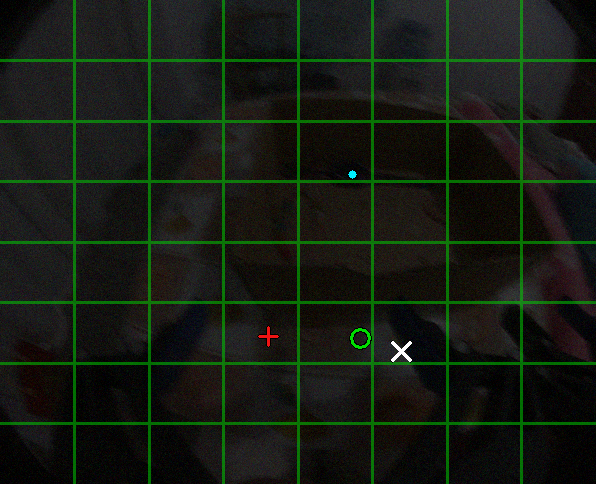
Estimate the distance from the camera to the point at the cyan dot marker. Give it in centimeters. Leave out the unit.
29.6
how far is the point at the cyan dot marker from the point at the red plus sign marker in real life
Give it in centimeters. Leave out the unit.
22.6
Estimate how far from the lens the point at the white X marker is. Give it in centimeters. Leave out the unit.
18.9
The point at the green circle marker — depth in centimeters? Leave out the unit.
19.9
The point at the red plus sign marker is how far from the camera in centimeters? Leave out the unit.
20.3
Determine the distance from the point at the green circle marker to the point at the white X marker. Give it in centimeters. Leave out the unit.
4.6
